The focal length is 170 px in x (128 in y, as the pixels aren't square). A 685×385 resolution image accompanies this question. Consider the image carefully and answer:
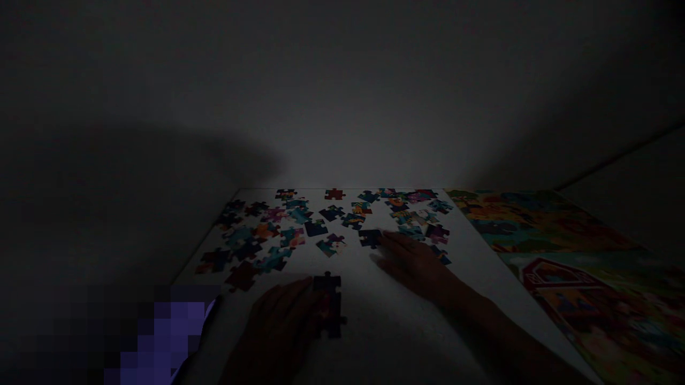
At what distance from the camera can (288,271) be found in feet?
0.94

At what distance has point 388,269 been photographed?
0.921 ft

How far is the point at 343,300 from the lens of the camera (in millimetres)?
255

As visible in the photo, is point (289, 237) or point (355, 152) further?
point (355, 152)

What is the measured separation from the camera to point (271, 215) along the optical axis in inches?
15.34

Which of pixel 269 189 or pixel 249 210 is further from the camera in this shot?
pixel 269 189

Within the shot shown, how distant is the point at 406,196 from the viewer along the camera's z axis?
17.62 inches

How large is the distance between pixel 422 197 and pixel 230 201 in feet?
1.65

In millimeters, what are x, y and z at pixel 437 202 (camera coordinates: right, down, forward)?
(254, 33, 433)

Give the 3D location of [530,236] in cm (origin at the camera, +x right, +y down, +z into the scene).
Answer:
(41.0, 12.5, 35.7)

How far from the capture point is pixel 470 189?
0.47 meters

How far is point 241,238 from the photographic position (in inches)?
13.30

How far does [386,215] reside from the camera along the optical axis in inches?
15.44

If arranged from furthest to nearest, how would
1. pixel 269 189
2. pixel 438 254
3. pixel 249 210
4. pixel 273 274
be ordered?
1. pixel 269 189
2. pixel 249 210
3. pixel 438 254
4. pixel 273 274

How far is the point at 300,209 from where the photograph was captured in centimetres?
40.4

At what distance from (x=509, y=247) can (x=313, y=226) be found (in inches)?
15.83

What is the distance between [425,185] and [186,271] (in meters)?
0.58

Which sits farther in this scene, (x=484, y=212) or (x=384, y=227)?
(x=484, y=212)

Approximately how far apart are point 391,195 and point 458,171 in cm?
21.6

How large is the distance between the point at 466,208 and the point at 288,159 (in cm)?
49.0

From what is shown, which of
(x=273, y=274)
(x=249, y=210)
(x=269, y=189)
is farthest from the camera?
(x=269, y=189)

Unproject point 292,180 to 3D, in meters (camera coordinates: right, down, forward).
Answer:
(-0.130, -0.047, 0.463)

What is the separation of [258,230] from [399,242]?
286 mm
